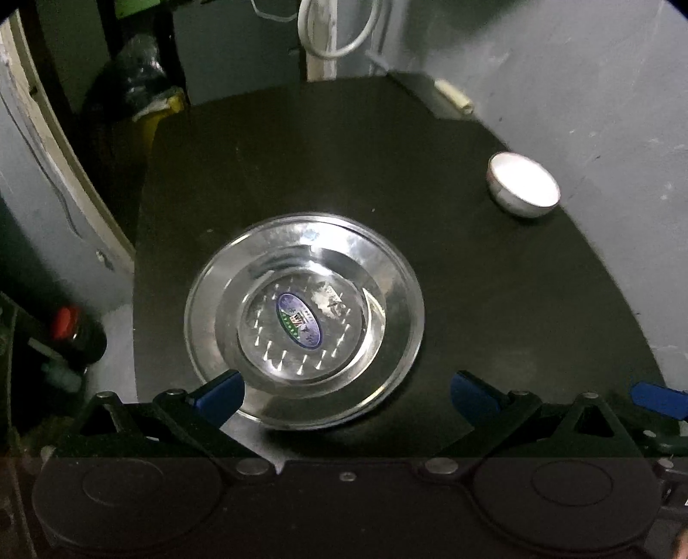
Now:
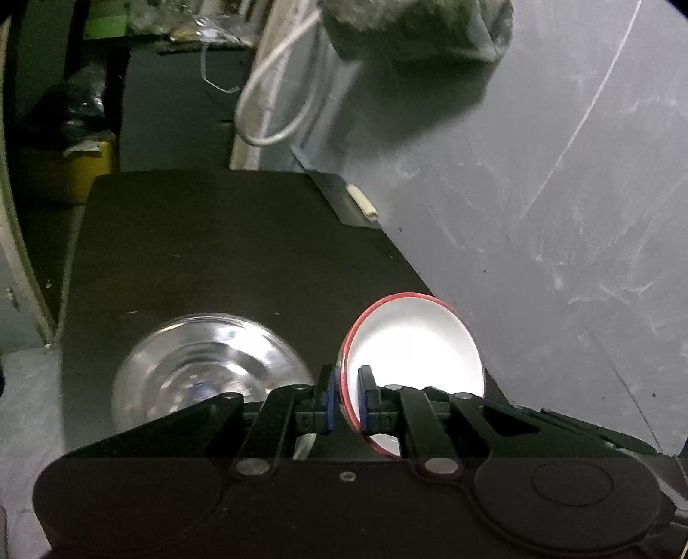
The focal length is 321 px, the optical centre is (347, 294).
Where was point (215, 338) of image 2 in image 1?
[298, 240]
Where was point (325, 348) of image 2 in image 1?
[430, 244]
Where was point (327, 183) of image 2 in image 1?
[412, 81]
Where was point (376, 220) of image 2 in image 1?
[471, 112]
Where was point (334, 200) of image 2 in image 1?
[423, 96]
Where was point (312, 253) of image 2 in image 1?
[406, 147]
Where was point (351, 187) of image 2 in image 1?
[439, 82]
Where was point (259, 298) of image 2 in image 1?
[350, 196]
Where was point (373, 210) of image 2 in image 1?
[467, 101]
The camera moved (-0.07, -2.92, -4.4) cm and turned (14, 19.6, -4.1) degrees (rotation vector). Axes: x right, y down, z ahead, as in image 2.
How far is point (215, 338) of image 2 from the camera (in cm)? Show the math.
Match in image 1: (298, 240)
Lens distortion: too large to triangulate
Depth ≈ 27.0 cm
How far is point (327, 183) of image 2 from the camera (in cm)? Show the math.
Match in image 1: (412, 81)
Lens distortion: too large to triangulate
Depth ≈ 59.2 cm
